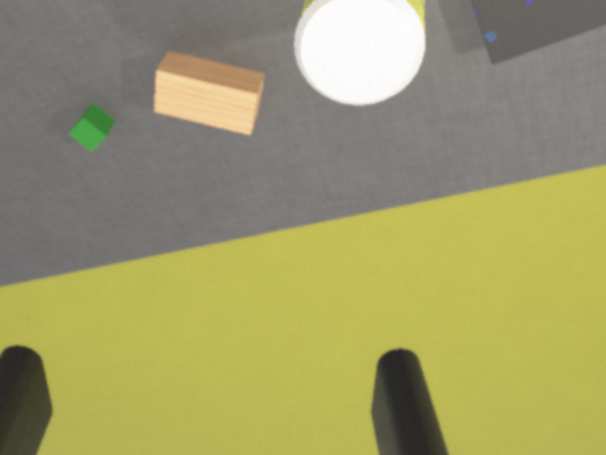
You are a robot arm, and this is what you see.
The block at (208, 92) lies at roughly nineteen inches from the camera.
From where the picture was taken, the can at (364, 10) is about thirteen inches away.
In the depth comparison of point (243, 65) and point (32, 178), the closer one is point (243, 65).
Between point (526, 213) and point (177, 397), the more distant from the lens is point (177, 397).
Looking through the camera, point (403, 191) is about twenty-one inches away.
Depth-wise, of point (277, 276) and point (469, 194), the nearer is point (469, 194).
